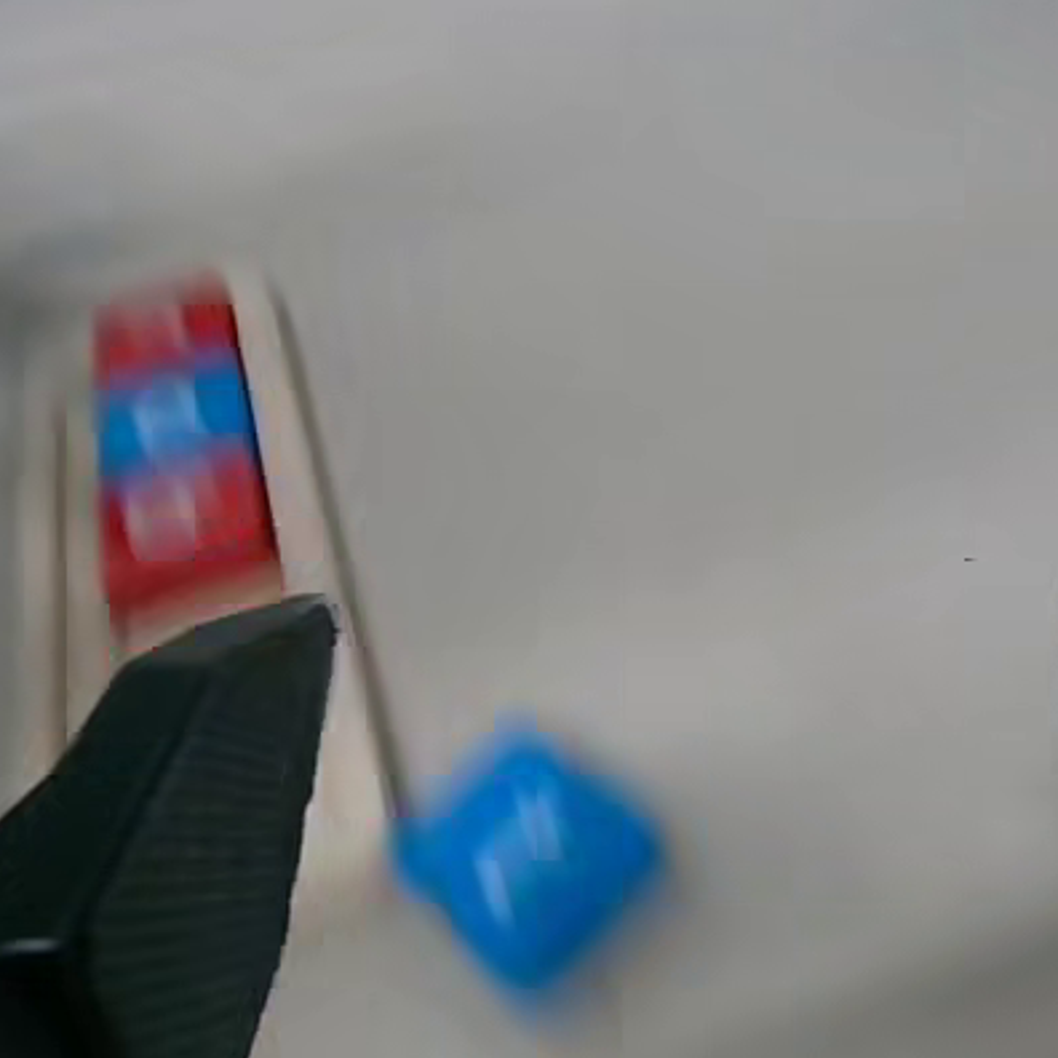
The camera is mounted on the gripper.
Input: Planning a pinch grasp on the blue block @ (530, 853): how wide is it? Roughly is fine. Reply in plain English.
Output: Something like 0.03 metres.
Input: Looking at the red block @ (185, 530), how wide is it? Roughly is fine. Reply in plain English.
Output: I'd put it at 0.03 metres.
Input: distance from camera to the red block @ (185, 530)? Roughly is fine. Reply in plain English.
Output: It's about 0.19 metres away.
Input: how far away is the red block @ (185, 530) from the blue block @ (530, 853)
Roughly is fine. Reply in plain English.
Output: About 0.09 metres, straight-line.
Input: Tell me how far into the scene the blue block @ (530, 853) sits, measured from the camera. Roughly is fine. Reply in plain English.
Output: Around 0.14 metres.
